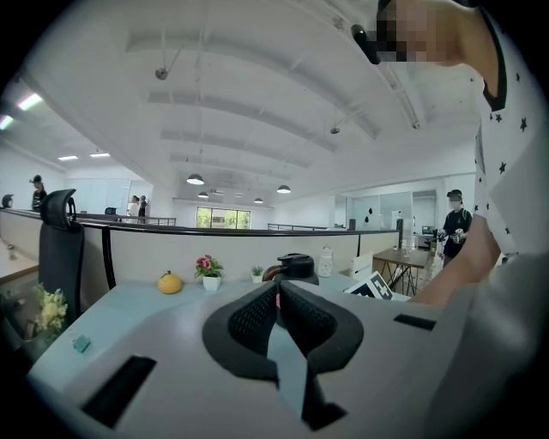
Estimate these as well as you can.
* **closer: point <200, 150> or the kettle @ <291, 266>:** kettle @ <291, 266>
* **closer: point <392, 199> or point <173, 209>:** point <392, 199>
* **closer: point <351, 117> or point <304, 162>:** point <351, 117>
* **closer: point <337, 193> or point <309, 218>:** point <337, 193>
